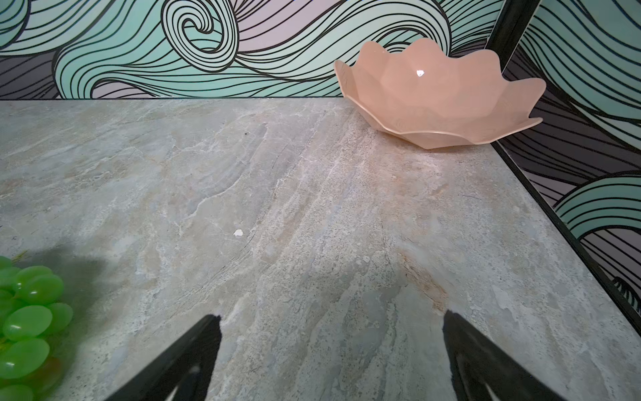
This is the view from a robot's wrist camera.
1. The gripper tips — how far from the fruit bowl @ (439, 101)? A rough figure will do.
38 cm
